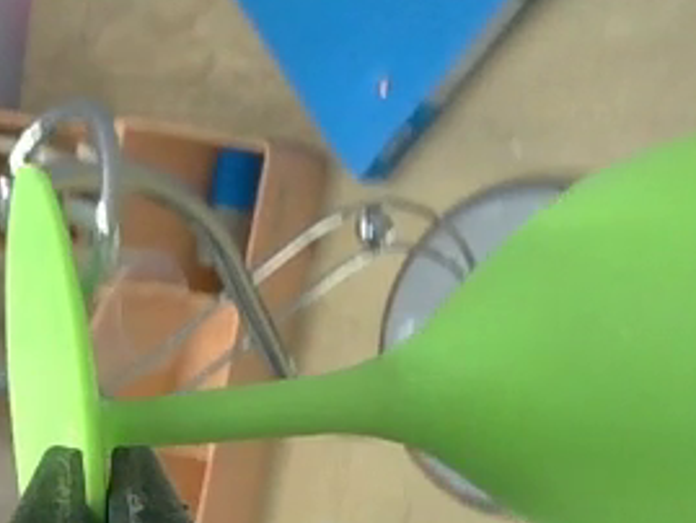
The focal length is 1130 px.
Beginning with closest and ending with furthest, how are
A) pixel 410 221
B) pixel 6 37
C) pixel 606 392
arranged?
pixel 606 392
pixel 410 221
pixel 6 37

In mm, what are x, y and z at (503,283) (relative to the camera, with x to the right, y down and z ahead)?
(22, 4, 177)

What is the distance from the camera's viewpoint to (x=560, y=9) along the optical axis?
528mm

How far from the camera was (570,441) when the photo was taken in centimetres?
16.7

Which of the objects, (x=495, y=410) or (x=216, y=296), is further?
(x=216, y=296)

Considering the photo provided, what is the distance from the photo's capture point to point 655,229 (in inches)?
6.88

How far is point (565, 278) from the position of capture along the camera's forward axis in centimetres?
17.4

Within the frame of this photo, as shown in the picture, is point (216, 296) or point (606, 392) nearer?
point (606, 392)

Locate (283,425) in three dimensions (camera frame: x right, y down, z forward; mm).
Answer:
(-9, 23, 159)

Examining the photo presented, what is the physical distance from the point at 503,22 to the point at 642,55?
0.210ft

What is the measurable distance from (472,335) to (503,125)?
37.7 centimetres

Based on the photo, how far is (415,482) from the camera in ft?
1.787

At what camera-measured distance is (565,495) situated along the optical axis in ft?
0.559

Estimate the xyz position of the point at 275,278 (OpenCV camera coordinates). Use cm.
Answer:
(-3.9, 0.9, 59.1)

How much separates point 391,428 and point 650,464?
0.117 feet

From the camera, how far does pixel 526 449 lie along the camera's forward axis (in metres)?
0.168

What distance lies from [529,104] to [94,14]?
34.9 cm

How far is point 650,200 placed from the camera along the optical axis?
0.179 m

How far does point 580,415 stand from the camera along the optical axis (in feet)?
0.546

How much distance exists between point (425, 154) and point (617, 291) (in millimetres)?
397

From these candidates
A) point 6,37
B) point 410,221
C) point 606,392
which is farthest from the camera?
point 6,37

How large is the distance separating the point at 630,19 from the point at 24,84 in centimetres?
46.2

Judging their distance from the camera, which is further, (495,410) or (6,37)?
(6,37)
